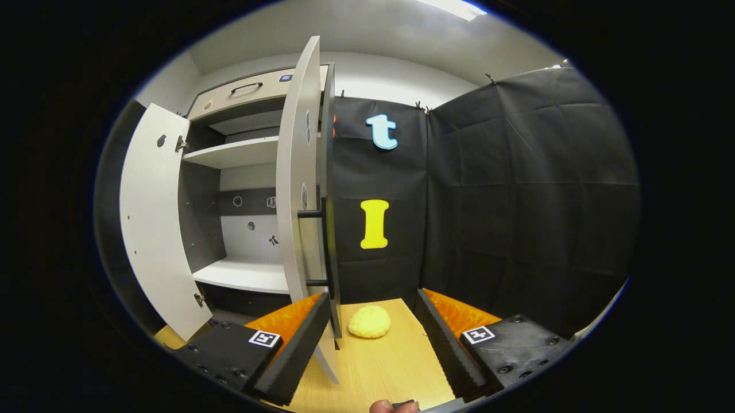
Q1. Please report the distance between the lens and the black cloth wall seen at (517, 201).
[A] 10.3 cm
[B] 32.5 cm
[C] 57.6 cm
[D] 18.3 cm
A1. C

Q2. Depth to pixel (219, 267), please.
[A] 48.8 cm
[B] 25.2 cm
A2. A

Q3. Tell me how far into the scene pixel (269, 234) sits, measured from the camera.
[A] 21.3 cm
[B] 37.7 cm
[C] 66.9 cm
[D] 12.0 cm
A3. C

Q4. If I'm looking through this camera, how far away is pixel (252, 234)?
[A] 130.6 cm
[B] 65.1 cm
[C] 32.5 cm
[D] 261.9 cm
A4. B

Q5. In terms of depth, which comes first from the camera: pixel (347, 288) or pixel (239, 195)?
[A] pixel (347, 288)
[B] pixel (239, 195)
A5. B

